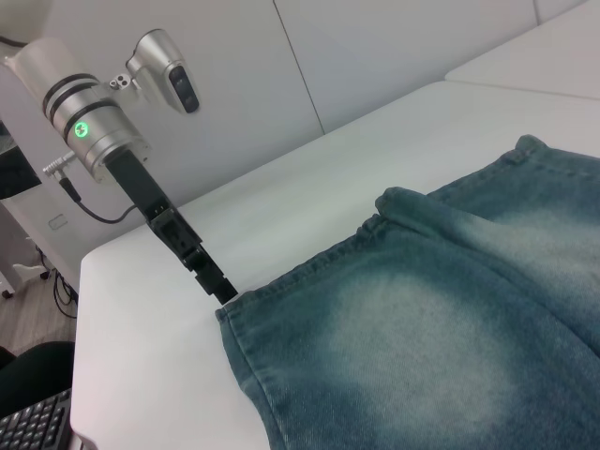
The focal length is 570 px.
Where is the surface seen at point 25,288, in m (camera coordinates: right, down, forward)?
(-1.556, 0.344, 3.184)

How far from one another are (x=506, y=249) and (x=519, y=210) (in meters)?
0.06

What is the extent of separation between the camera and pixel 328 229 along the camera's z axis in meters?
0.58

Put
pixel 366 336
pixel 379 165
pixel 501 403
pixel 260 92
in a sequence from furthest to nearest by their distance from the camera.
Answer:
pixel 260 92 > pixel 379 165 > pixel 366 336 > pixel 501 403

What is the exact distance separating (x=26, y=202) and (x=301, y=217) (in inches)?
49.79

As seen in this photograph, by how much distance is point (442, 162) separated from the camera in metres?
0.62

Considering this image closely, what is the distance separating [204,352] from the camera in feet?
1.54

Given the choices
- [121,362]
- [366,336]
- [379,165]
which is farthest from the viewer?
[379,165]

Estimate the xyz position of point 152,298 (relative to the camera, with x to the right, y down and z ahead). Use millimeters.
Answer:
(-162, 76, 599)

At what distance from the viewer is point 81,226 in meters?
0.82

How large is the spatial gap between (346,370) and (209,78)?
549 mm

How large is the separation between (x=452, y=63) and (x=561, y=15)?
203mm

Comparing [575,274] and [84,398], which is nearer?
[575,274]

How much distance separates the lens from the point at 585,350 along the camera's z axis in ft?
1.03

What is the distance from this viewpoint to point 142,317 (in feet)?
1.87

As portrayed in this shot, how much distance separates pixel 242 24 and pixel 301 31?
8.7 cm

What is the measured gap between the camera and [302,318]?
458mm

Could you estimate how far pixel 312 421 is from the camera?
35.5 cm

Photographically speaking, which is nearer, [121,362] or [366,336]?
[366,336]

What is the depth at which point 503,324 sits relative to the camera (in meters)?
0.36

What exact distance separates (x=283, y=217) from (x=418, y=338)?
29.8 centimetres

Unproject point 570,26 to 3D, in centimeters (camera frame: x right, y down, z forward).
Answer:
(40.1, -30.3, 86.9)

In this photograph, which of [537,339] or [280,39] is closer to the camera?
[537,339]
